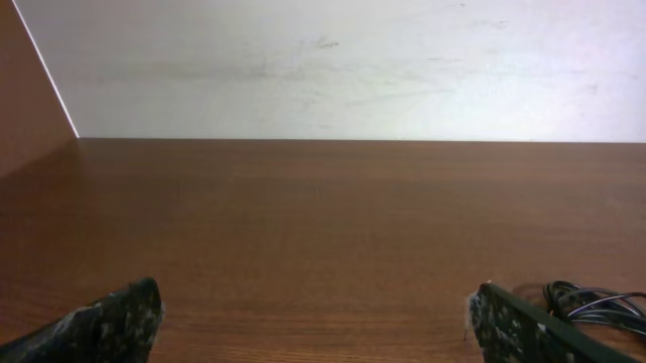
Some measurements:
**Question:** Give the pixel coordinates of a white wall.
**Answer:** (333,61)

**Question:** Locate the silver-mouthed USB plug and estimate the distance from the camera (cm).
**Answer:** I can't spot any silver-mouthed USB plug.

